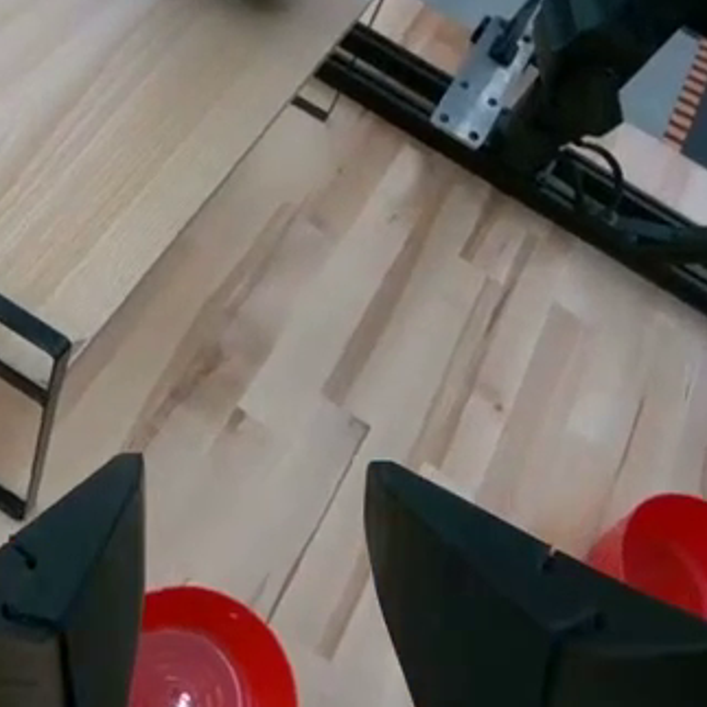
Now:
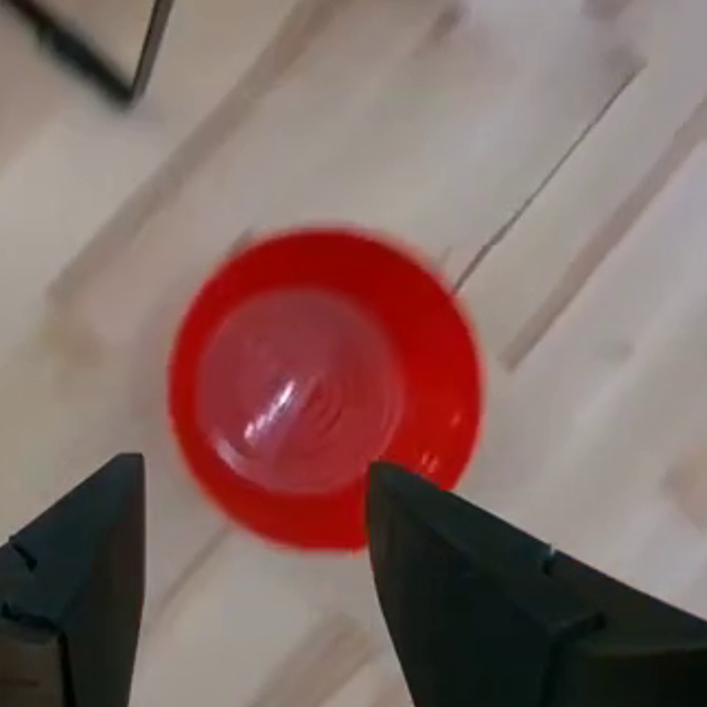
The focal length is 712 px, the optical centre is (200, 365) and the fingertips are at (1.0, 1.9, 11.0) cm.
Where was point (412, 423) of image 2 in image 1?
out of view
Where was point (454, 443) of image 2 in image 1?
out of view
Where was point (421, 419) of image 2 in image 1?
out of view
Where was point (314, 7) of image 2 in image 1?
[143, 427]
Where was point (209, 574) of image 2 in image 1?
out of view
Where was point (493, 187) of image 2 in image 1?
[286, 530]
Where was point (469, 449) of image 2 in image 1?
out of view
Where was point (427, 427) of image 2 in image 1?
out of view
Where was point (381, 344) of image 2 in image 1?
[230, 664]
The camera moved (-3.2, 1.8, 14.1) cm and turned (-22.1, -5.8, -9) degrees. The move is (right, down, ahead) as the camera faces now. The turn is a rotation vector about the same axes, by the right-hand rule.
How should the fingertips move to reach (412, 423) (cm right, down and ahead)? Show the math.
In image 1: out of view, so can't triangulate
Depth ≈ 29.6 cm
Right of the camera = (x - centre x) · depth / focal length = (412 - 200) · 29.6 / 712 = 8.8 cm
Down from the camera = (y - centre y) · depth / focal length = (423 - 365) · 29.6 / 712 = 2.4 cm
From the fingertips = (right, down, depth) - fingertips = (8.8, 2.4, 29.6) - (1.0, 1.9, 11.0) = (7.8, 0.5, 18.6) cm
Between the fingers? no
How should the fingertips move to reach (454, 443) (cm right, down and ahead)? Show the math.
In image 1: out of view, so can't triangulate
Depth ≈ 27.4 cm
Right of the camera = (x - centre x) · depth / focal length = (454 - 200) · 27.4 / 712 = 9.8 cm
Down from the camera = (y - centre y) · depth / focal length = (443 - 365) · 27.4 / 712 = 3.0 cm
From the fingertips = (right, down, depth) - fingertips = (9.8, 3.0, 27.4) - (1.0, 1.9, 11.0) = (8.8, 1.1, 16.4) cm
Between the fingers? no
